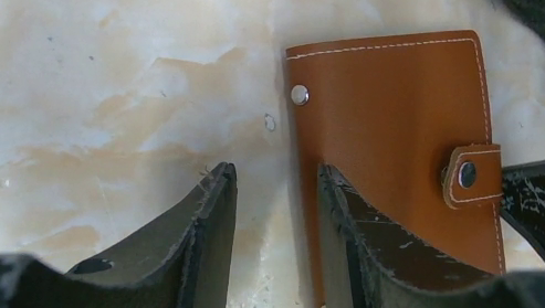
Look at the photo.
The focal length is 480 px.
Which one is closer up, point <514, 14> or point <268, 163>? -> point <268, 163>
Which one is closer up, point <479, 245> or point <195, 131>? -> point <195, 131>
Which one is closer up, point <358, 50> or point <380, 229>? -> point <380, 229>
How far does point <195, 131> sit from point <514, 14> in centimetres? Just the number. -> 15.2
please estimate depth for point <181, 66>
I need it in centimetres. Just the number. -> 14.7
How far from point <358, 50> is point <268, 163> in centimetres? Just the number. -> 4.9
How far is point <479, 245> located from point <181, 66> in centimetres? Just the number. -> 12.7
